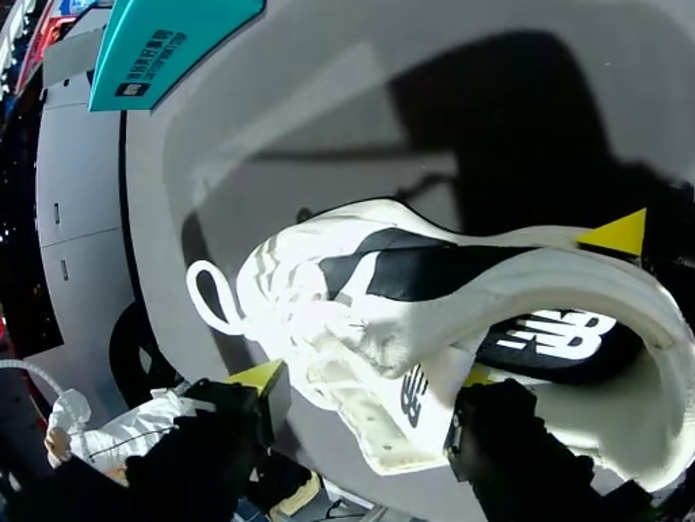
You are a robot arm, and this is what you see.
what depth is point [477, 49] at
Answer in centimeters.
12.5 centimetres.
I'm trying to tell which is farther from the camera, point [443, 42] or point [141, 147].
Point [141, 147].
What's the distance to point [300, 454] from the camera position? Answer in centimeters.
36.4 centimetres.
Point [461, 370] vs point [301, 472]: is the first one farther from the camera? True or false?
False.
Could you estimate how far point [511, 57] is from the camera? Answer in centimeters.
11.5 centimetres.
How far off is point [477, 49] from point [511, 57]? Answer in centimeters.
2.2 centimetres.
